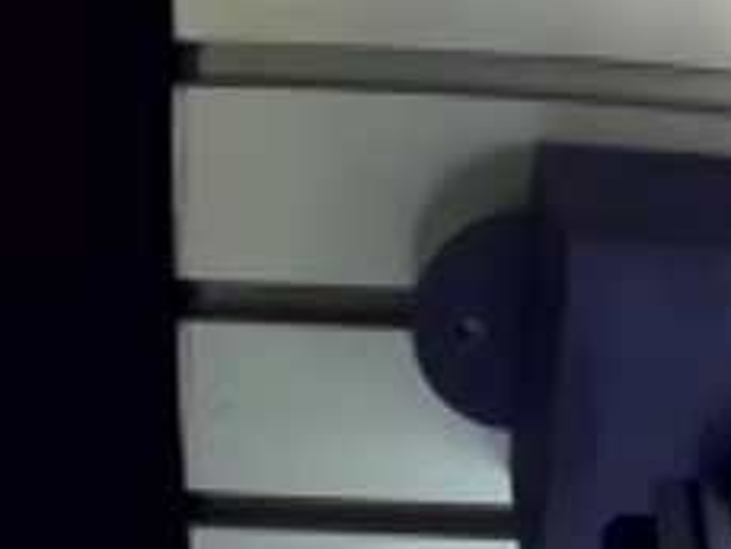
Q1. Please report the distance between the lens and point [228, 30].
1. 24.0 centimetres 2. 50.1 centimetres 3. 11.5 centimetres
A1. 1

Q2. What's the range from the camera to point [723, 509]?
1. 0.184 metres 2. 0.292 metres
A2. 1

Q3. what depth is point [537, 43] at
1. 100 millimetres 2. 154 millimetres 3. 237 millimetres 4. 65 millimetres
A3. 3

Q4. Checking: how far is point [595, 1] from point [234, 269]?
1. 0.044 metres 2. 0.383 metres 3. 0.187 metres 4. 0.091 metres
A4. 4

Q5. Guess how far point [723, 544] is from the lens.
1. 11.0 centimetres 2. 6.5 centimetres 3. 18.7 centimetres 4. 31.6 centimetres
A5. 3

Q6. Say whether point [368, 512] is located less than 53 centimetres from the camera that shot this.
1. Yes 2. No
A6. 1

